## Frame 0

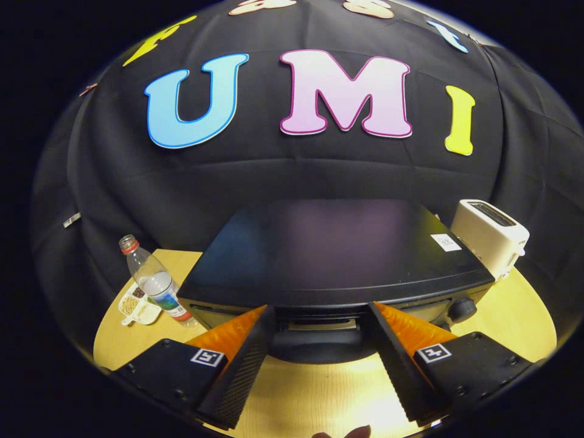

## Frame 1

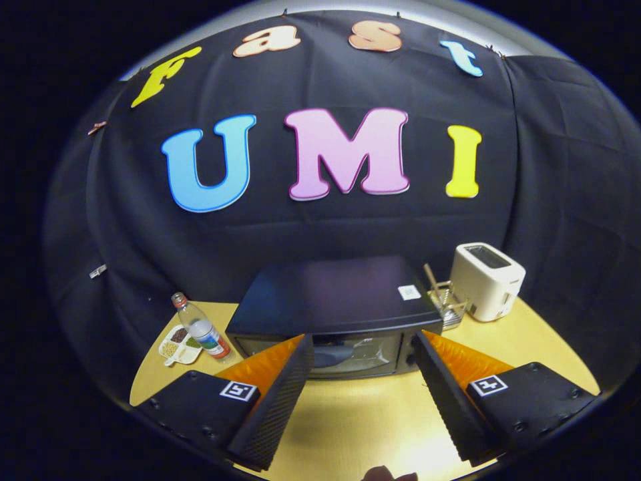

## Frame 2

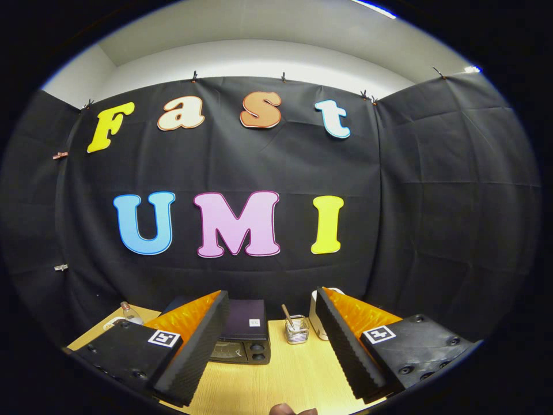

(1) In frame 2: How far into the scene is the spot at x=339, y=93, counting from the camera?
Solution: 0.92 m
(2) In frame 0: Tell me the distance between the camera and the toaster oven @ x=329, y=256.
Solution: 0.18 m
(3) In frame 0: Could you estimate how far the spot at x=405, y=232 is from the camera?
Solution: 0.20 m
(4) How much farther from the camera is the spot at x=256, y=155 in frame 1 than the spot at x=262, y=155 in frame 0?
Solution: 0.11 m
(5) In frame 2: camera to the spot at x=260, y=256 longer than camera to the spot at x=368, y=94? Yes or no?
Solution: no
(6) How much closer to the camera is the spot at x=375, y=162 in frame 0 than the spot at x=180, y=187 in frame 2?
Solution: 0.24 m
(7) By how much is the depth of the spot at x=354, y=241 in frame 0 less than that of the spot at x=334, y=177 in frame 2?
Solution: 0.67 m
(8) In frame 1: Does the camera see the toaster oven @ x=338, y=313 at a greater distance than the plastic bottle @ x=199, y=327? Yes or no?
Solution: no
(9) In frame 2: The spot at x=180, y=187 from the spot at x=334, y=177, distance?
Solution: 0.69 m
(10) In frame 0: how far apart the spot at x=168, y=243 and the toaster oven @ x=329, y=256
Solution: 0.63 m
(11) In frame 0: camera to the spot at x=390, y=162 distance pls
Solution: 0.47 m
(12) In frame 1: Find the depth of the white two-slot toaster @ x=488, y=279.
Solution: 0.38 m
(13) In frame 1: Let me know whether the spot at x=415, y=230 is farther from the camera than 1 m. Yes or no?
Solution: no
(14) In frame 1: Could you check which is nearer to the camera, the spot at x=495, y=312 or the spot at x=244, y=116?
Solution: the spot at x=495, y=312
